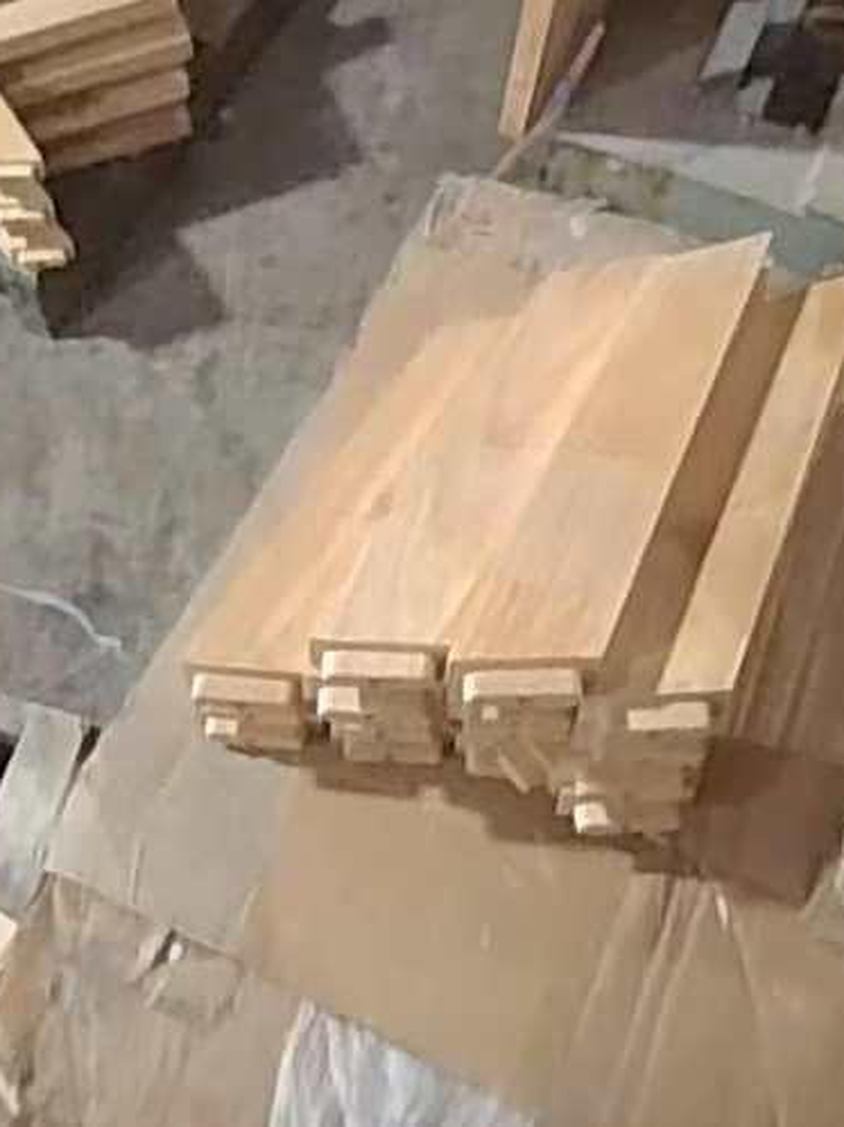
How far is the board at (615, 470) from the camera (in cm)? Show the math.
Edges: (762, 239), (531, 668)
Real size ≈ 24.5 cm
Size in the image = √((762 - 531)² + (668 - 239)²) = 487 px
Focal length ≈ 1490 px
Depth = focal length · real size / size in the image = 1490 · 24.5 / 487 = 75.0 cm
